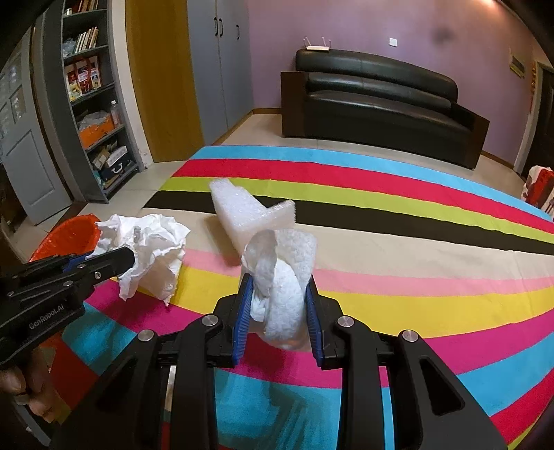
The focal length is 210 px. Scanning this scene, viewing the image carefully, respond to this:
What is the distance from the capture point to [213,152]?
0.403 m

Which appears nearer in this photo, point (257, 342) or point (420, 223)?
point (257, 342)

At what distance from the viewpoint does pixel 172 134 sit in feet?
4.081

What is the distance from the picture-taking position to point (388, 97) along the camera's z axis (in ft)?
4.801

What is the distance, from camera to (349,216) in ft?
0.844

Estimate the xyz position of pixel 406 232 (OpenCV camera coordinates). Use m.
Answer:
(0.159, 0.005, 0.235)

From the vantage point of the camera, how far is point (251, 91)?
1.948 metres

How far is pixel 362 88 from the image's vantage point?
4.823 feet

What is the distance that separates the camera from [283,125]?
1.527m

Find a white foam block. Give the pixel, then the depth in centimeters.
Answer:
[242,215], 18.9 centimeters

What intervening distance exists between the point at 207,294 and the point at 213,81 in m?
1.533

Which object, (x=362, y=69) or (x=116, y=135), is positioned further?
(x=362, y=69)

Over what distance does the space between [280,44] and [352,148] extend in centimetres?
138.5

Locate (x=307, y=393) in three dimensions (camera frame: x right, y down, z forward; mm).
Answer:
(21, 122, 123)

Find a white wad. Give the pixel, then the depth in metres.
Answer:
(280, 288), 0.103 metres

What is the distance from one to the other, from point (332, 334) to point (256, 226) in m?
0.129

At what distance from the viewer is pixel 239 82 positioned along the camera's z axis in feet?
5.331

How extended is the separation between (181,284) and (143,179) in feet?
4.623

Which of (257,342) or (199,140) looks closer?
(257,342)
